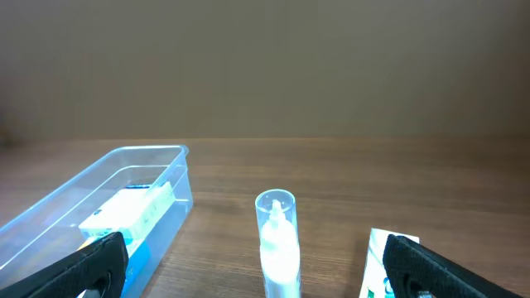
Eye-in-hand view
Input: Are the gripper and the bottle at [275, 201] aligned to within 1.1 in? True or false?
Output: false
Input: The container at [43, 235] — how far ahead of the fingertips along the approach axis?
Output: 6.4 in
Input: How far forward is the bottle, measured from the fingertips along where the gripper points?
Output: 3.5 in
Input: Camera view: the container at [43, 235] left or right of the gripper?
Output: left
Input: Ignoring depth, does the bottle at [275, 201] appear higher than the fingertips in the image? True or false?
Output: true
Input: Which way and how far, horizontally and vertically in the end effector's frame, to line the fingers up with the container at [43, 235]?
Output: left by 9.9 in, down by 5.8 in
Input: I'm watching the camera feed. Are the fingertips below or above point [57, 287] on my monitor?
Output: above
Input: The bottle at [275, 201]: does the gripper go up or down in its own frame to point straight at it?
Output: down
